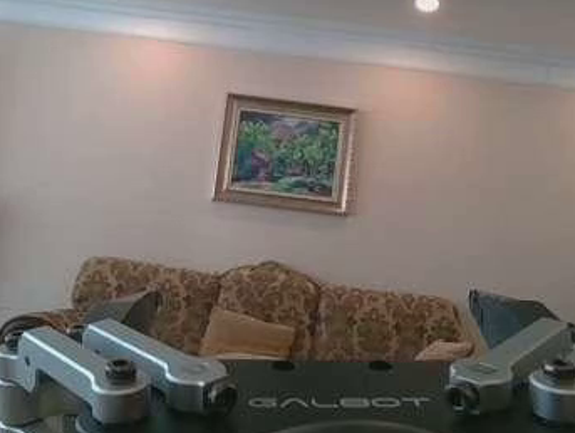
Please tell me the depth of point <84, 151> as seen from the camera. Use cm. 376.2 centimeters
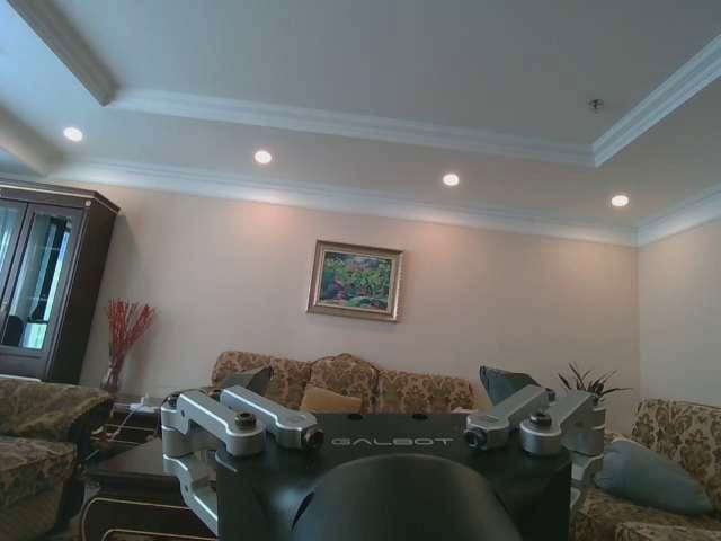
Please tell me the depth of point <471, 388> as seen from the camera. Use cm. 340.5 centimeters
